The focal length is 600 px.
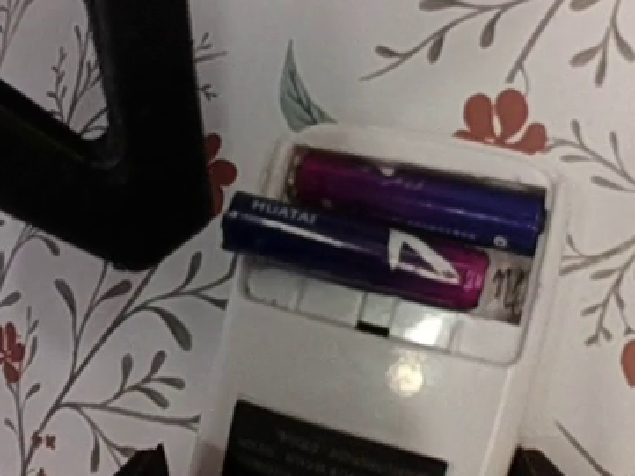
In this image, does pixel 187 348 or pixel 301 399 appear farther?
pixel 187 348

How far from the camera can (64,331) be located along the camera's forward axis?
138mm

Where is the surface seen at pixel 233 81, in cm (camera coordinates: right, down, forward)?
(-1.9, -3.5, 12.9)

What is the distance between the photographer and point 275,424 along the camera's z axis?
9.6 centimetres

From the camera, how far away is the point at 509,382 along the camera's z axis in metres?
0.086

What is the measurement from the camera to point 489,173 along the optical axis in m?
0.098

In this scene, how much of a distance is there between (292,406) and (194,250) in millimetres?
46

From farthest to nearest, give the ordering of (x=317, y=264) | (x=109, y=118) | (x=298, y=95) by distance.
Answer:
(x=298, y=95) → (x=317, y=264) → (x=109, y=118)

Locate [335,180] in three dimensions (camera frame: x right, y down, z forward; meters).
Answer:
(0.003, -0.010, 0.100)

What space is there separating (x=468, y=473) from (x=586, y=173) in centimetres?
5.7

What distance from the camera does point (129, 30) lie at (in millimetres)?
62

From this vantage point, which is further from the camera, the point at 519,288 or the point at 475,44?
the point at 475,44

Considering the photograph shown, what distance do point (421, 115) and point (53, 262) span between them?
9.6cm

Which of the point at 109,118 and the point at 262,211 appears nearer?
the point at 109,118

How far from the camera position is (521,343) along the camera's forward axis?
0.087m

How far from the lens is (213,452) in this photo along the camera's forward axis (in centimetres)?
10.0

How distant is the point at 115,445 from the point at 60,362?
25mm

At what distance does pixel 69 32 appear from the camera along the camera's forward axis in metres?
0.151

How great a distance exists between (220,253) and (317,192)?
0.033 meters

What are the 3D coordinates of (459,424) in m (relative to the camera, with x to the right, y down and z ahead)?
(0.021, 0.029, 0.087)

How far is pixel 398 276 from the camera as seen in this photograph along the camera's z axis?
0.301 ft

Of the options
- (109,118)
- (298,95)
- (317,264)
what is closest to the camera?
(109,118)
